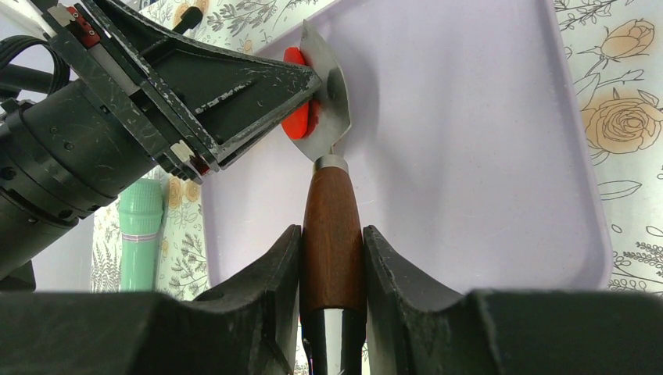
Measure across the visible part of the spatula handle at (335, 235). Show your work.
Physical size ≈ 2.3 cm
Opposite edges: (302, 235), (361, 235)
Size in pixels = 361 - 302 = 59 px
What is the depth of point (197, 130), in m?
0.162
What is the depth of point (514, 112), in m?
0.180
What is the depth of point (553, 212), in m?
0.168
